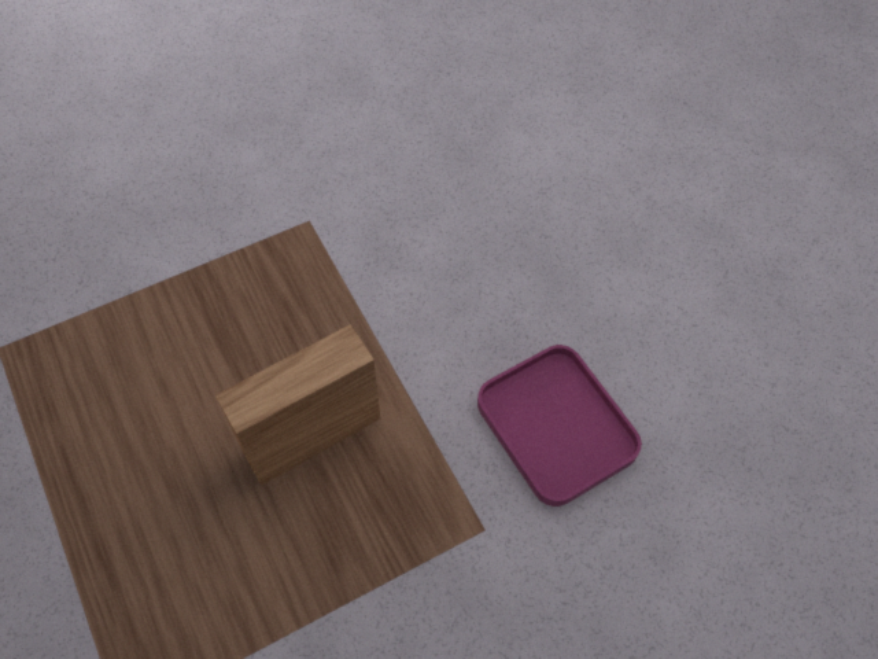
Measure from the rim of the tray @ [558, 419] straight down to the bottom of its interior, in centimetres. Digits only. 1
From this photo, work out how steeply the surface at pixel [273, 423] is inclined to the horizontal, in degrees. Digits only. 90
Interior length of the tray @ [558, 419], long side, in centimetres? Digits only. 9
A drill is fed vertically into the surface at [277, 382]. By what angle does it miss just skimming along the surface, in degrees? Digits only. 90
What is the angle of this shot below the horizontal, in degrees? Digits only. 61
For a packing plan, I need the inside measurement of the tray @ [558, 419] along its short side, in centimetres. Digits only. 8
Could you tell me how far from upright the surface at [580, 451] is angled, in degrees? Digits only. 90
